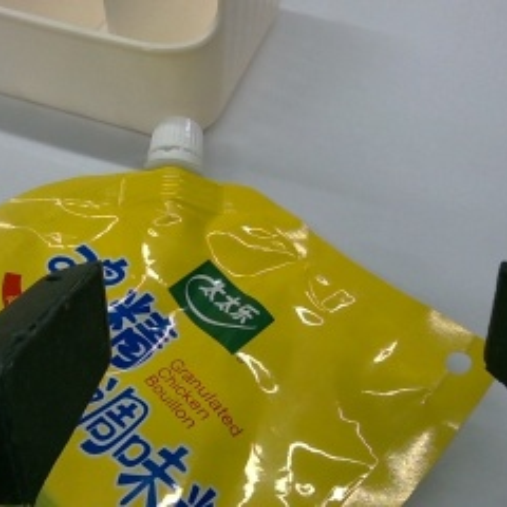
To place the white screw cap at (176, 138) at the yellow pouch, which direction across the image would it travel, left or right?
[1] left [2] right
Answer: 2
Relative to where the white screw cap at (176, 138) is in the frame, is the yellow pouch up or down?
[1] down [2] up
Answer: 1
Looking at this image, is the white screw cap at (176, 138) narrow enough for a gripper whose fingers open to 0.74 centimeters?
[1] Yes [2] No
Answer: 2
